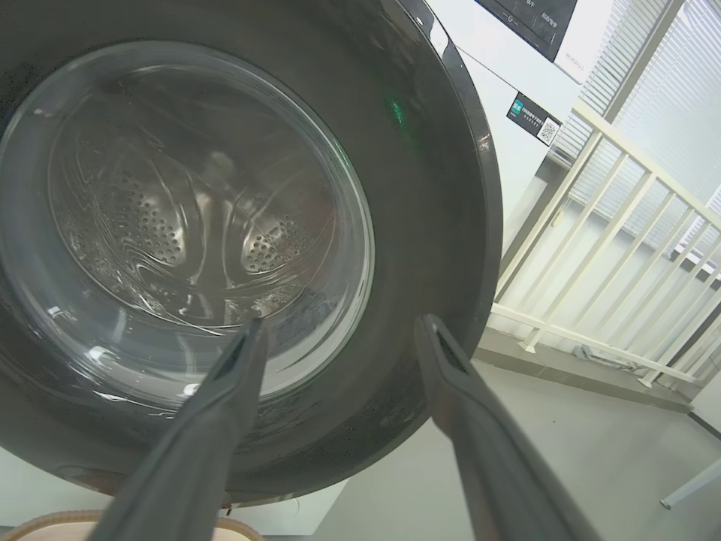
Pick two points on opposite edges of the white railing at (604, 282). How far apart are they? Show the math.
Physical size ≈ 85.9 cm
Edge pixels: (553, 344), (684, 188)
Size in the image = √((684 - 553)² + (344 - 188)²) = 204 px
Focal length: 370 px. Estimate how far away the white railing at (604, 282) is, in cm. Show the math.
Depth = focal length × physical size / size in the image = 370 × 85.9 / 204 = 155.8 cm
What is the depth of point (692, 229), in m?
1.581
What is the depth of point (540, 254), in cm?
151.6
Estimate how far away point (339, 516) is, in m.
0.659
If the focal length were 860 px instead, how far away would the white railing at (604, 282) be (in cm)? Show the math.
Depth = focal length × physical size / size in the image = 860 × 85.9 / 204 = 362.1 cm
